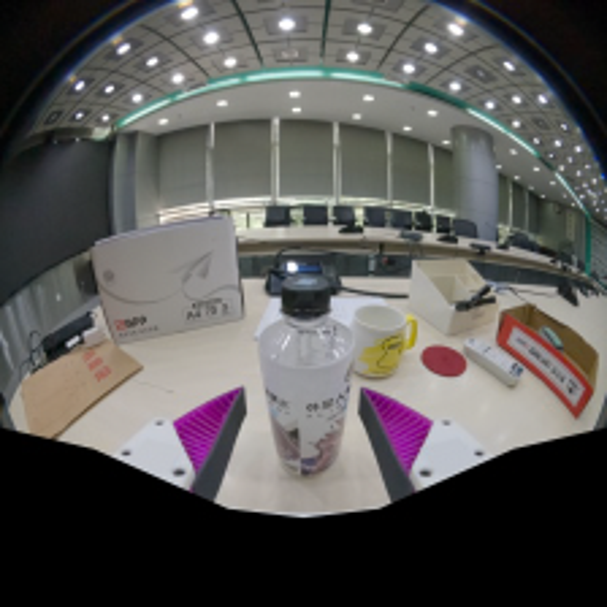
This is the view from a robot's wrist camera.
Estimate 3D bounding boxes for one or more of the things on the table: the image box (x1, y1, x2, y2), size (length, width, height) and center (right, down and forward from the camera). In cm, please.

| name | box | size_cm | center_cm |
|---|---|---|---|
| clear plastic bottle | [257, 276, 355, 477] | [5.8, 3.6, 18.9] | [0.3, 8.2, 16.5] |

